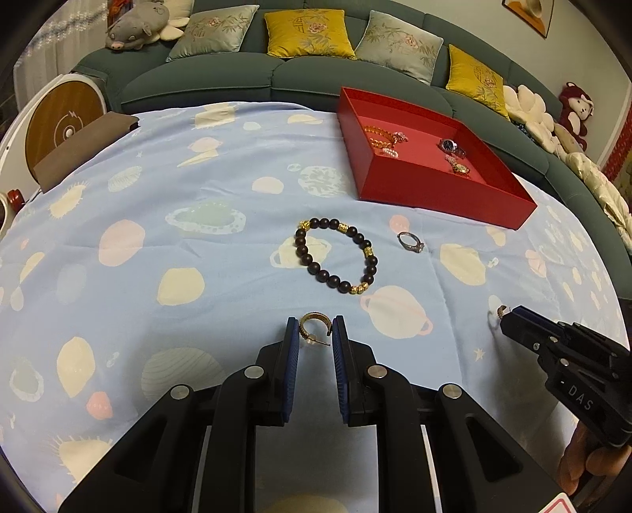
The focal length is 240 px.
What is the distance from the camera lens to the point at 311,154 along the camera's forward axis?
0.26 metres

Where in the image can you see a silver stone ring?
(410,242)

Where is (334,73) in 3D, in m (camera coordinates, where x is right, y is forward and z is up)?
(0.061, 0.687, 0.698)

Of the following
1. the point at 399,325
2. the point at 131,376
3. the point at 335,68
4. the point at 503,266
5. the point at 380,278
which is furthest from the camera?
the point at 335,68

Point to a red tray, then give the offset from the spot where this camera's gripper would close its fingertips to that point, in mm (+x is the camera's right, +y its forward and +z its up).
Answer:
(442,191), offset (120, 76, 105)

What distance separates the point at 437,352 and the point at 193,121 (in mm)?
388

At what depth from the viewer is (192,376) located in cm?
11.3

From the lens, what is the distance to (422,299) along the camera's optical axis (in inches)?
6.57

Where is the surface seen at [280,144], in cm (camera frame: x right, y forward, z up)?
(-4.3, 25.6, 13.9)

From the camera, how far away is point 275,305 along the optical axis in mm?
148

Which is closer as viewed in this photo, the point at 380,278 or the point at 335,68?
the point at 380,278

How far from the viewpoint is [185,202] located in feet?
0.62

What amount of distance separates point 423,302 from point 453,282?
4.0cm

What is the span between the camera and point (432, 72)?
2.834ft

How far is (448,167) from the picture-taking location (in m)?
0.30

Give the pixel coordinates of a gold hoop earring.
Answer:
[310,322]

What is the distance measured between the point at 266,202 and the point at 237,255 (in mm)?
60

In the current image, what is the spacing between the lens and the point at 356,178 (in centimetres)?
22.8

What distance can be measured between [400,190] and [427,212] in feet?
0.13

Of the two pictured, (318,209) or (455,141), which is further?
(455,141)
